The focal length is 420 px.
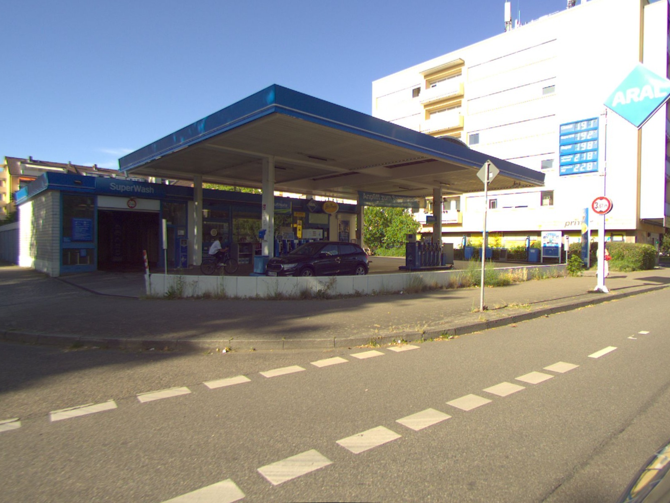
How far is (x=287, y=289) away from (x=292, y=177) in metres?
12.5

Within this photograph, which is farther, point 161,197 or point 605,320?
point 161,197

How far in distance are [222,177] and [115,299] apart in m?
11.9

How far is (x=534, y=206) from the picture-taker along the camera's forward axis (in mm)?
35492

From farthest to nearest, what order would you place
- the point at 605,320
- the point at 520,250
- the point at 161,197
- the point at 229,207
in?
the point at 520,250
the point at 229,207
the point at 161,197
the point at 605,320

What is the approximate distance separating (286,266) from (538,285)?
8.83 metres

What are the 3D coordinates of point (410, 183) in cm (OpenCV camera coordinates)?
(435, -375, 2394)

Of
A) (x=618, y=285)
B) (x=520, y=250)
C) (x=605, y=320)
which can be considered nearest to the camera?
(x=605, y=320)

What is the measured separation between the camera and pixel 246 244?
23102 millimetres

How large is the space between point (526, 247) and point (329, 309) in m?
29.1

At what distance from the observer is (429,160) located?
19.5 meters

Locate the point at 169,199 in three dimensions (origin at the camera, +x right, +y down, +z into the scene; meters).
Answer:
(-8.09, -2.47, 20.31)

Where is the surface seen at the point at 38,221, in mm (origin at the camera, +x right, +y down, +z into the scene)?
(-13949, -1345, 19474)

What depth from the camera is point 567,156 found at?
14911 mm

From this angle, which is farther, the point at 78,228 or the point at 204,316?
the point at 78,228

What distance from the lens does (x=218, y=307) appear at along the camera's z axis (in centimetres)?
885

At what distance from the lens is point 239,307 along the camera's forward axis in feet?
28.9

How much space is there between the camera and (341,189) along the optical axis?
26528 millimetres

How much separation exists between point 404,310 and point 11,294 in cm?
1153

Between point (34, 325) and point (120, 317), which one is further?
point (120, 317)

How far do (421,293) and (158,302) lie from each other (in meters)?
6.80

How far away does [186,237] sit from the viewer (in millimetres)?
20585

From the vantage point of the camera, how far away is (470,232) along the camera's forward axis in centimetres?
4107
